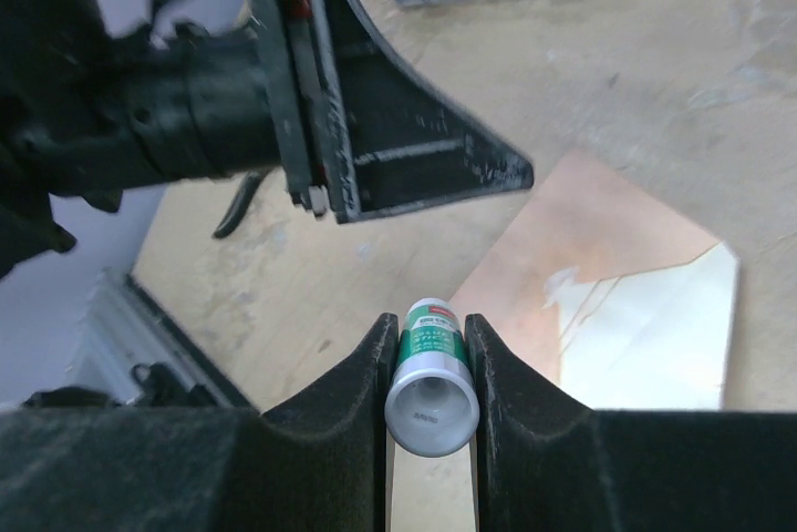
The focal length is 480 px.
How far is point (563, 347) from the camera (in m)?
0.311
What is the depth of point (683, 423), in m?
0.033
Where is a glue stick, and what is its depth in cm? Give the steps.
Pixel: (431, 409)
Endpoints: (397, 369), (473, 388)
Size in pixels = sqrt((473 - 397)**2 + (388 - 369)**2) = 78 px
Physical size ~ 1.8 cm
Depth = focal length * physical size / size in pixels = 480 * 1.8 / 78 = 11.1 cm
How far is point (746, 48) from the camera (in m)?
0.284
